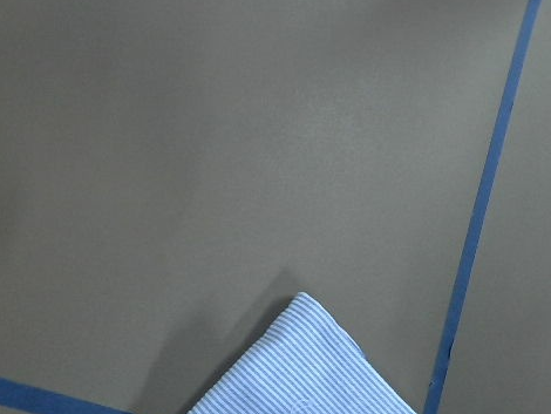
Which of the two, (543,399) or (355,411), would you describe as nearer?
(355,411)

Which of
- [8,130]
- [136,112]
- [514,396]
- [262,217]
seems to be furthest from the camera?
[514,396]

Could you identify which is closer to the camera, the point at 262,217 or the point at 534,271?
the point at 262,217

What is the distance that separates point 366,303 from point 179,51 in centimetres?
16.0

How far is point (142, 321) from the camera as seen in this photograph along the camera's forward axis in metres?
0.244

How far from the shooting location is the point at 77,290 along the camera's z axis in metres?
0.233

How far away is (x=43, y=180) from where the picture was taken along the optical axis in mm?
229

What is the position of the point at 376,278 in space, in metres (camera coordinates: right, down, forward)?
(0.054, 0.038, 0.296)

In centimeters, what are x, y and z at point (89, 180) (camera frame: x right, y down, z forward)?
(-8.1, -1.2, 23.7)

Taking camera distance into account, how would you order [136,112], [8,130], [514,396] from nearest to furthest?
[8,130], [136,112], [514,396]

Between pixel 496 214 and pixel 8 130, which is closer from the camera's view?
pixel 8 130

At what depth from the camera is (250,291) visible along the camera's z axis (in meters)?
0.266

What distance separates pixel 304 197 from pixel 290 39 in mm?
83

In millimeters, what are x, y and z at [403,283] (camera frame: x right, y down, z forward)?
(70, 42, 303)

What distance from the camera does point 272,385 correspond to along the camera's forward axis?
25.6cm

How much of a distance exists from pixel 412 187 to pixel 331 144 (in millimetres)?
56

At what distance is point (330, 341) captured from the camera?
267 millimetres

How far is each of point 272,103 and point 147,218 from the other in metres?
0.086

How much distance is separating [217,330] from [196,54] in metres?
0.132

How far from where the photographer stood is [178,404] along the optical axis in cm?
25.0

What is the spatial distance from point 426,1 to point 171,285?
221 millimetres

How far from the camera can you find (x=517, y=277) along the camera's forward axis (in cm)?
33.8

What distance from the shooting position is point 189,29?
25.9cm
